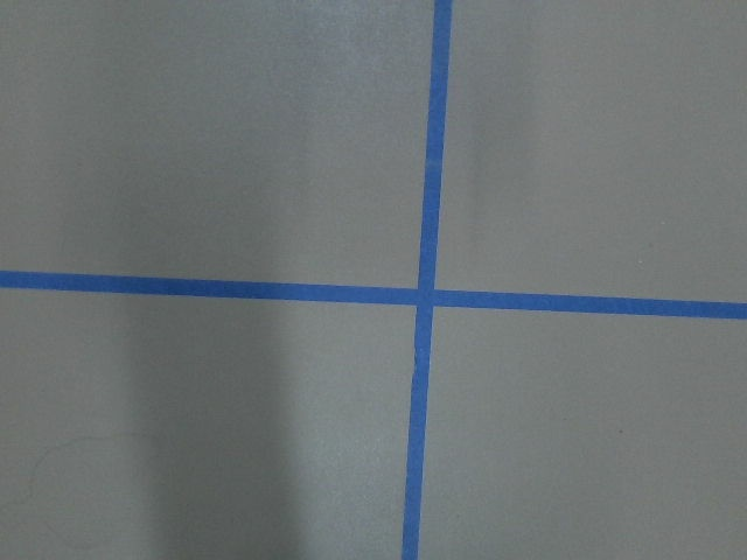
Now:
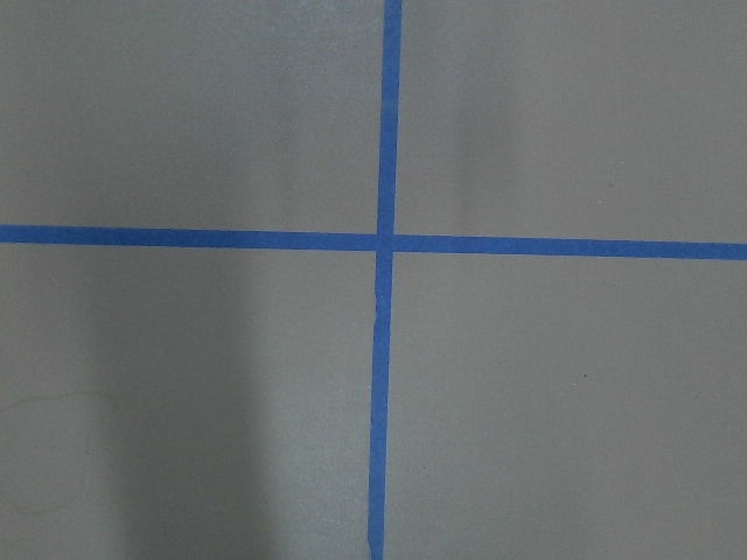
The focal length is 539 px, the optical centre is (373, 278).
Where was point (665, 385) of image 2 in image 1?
[700, 442]
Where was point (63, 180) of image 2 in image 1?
[117, 231]
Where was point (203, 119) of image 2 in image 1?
[252, 175]
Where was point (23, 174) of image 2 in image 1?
[80, 225]
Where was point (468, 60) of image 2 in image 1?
[512, 120]
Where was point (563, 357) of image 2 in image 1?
[598, 413]
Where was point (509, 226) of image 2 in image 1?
[548, 283]
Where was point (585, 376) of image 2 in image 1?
[619, 431]
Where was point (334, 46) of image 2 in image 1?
[381, 105]
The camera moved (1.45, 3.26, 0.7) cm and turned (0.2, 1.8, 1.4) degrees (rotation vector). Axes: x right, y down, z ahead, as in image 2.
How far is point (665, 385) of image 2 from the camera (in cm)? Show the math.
Same point in image 1: (700, 442)
Lens distortion: small
With the camera's turn undone = (700, 442) rotated by (-0.2, -1.8, -1.4) degrees = (681, 433)
Shift in y = 433 - 385 = 48 px
Pixels from centre = 433 - 278 = 155 px
Depth = (focal length * move down - pixels from centre * move ahead) / shift = (539 * 3.26 - 155 * 0.7) / 48 = (1757.14 - 108.5) / 48 = 1648.64 / 48 = 34.3 cm
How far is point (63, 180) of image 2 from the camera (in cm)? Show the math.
Same point in image 1: (117, 231)
Lens distortion: small
With the camera's turn undone = (117, 231) rotated by (-0.2, -1.8, -1.4) degrees = (95, 239)
Shift in y = 239 - 180 = 59 px
Pixels from centre = 239 - 278 = -39 px
Depth = (focal length * move down - pixels from centre * move ahead) / shift = (539 * 3.26 - (-39) * 0.7) / 59 = (1757.14 - (-27.3)) / 59 = 1784.44 / 59 = 30.2 cm
